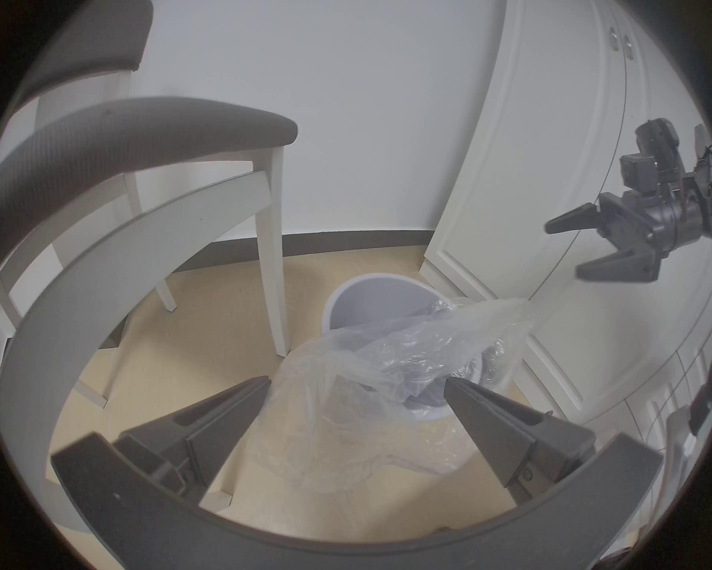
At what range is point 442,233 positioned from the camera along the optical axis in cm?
64.3

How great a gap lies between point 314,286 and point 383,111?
0.625 metres

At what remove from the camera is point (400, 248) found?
0.948 meters

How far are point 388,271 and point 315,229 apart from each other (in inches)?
12.92

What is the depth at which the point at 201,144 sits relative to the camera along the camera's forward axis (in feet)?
0.211

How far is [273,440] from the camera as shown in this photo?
279 millimetres

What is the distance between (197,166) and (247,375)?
1.827 ft

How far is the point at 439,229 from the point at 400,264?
23.6 cm

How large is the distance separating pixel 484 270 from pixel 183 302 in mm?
918

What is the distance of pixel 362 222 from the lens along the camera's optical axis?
764mm

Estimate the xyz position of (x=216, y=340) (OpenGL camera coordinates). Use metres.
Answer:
(-0.343, -0.136, -0.398)

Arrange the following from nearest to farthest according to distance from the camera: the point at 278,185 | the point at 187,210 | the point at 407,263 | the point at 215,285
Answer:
the point at 187,210
the point at 278,185
the point at 215,285
the point at 407,263

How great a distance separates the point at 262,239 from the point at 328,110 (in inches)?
19.55

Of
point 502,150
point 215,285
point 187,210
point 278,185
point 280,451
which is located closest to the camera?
point 187,210

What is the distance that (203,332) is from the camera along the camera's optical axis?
0.402m

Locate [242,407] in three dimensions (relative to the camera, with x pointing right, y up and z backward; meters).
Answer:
(-0.048, -0.052, -0.066)

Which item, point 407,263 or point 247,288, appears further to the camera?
point 407,263

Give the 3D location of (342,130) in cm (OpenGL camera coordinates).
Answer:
(-4.0, 47.7, -48.9)

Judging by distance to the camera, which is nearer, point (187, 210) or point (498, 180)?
point (187, 210)

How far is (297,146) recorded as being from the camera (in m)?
0.472

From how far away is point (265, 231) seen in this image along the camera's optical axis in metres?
0.219

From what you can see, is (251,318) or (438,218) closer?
(251,318)

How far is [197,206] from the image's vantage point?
0.098m
